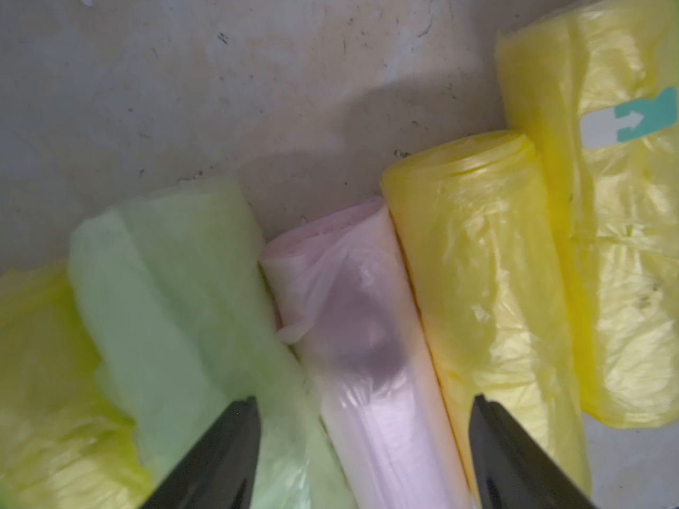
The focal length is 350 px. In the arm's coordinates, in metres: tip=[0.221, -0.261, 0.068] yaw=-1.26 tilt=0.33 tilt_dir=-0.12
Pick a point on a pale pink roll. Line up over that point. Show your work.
Pale pink roll: pixel (333, 268)
Spot straight below the gripper: (348, 373)
Gap right in the picture ≈ -0.004 m
Gap up in the picture ≈ 0.032 m
Picture right, in the arm's axes = (cos(yaw), sin(yaw)) = (cos(-1.26), sin(-1.26)) = (0.306, -0.952)
Picture up, in the arm's axes = (-sin(yaw), cos(yaw)) = (0.952, 0.306)
Move = gap right × picture right + gap up × picture up = -0.004 × (0.306, -0.952) + 0.032 × (0.952, 0.306) = (0.029, 0.014) m
Target = tip + move = (0.221, -0.261) + (0.029, 0.014) = (0.250, -0.247) m
Distance to move = √(0.029² + 0.014²) = 0.032 m
Already lined up (within 0.02 m)? 0.032 ≥ 0.02, so no
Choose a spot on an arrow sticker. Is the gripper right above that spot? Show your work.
Arrow sticker: pixel (611, 125)
Spot straight below the gripper: (348, 373)
Gap right in the picture ≈ 0.072 m
Gap up in the picture ≈ 0.071 m
Picture right, in the arm's axes = (cos(yaw), sin(yaw)) = (cos(-1.26), sin(-1.26)) = (0.306, -0.952)
Picture up, in the arm's axes = (-sin(yaw), cos(yaw)) = (0.952, 0.306)
Move = gap right × picture right + gap up × picture up = 0.072 × (0.306, -0.952) + 0.071 × (0.952, 0.306) = (0.090, -0.047) m
Target = tip + move = (0.221, -0.261) + (0.090, -0.047) = (0.311, -0.308) m
Distance to move = √(0.090² + (-0.047)²) = 0.102 m
Lined up (within 0.02 m)? 0.102 ≥ 0.02, so no
